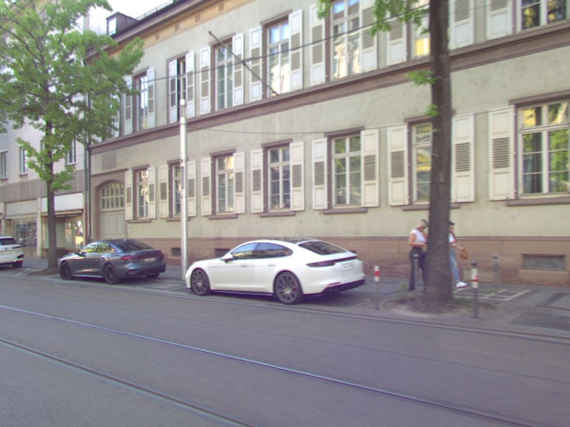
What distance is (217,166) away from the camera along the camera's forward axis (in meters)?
20.1

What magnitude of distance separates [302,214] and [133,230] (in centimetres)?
1031

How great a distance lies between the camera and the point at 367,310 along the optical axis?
9.51 metres

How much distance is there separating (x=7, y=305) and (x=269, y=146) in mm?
10268

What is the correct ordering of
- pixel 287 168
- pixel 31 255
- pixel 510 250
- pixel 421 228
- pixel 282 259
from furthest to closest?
pixel 31 255 → pixel 287 168 → pixel 510 250 → pixel 421 228 → pixel 282 259

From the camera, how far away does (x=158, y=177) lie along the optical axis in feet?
72.2

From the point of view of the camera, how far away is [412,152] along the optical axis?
576 inches

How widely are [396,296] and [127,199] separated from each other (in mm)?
16592

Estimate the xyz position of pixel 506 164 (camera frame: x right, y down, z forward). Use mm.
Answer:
(5673, -1230, 12766)

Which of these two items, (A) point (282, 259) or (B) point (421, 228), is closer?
(A) point (282, 259)

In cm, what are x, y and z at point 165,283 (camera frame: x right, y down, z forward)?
(-397, 224, 1584)

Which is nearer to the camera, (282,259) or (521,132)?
(282,259)

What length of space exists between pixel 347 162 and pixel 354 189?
34.8 inches

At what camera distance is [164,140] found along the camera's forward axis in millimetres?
22006

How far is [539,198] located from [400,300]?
191 inches

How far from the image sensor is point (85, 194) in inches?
1034

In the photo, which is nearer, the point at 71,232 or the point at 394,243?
the point at 394,243

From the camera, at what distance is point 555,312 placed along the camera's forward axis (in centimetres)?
875

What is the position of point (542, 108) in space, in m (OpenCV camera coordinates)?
(6.71, -2.67, 13.07)

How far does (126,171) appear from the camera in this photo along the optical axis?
2385cm

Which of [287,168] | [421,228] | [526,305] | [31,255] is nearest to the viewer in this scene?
[526,305]

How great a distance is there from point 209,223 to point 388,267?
8.26 metres

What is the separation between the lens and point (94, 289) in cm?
1490
